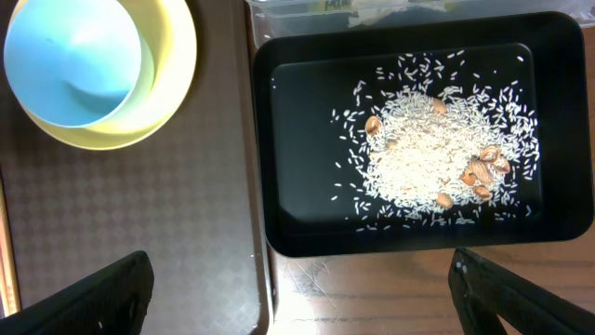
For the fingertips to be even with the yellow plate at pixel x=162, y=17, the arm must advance 0.24 m.
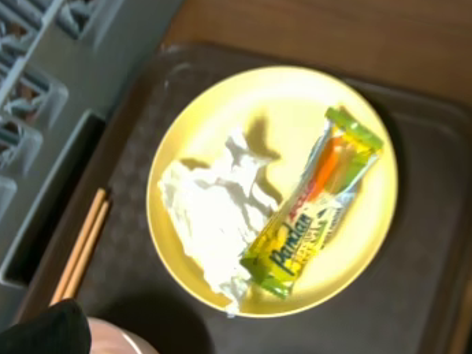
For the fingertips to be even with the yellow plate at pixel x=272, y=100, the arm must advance 0.27 m.
